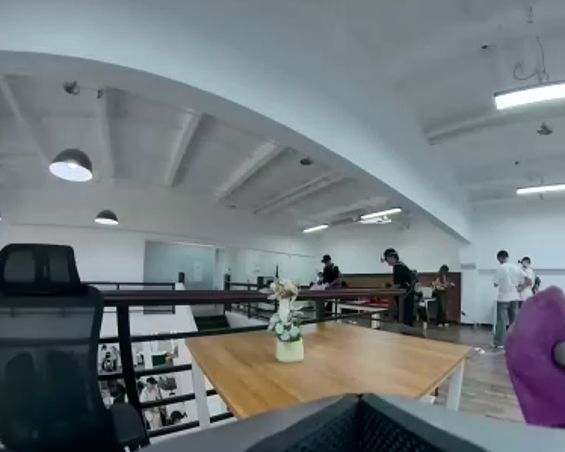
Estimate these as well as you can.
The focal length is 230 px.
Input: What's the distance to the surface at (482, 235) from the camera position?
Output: 3.905 metres
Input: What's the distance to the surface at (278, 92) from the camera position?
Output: 1.696 metres
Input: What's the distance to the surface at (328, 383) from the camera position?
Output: 0.551 metres
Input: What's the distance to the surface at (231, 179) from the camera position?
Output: 6.027 metres
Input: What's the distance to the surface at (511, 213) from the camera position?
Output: 3.445 metres
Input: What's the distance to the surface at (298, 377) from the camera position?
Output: 0.607 metres
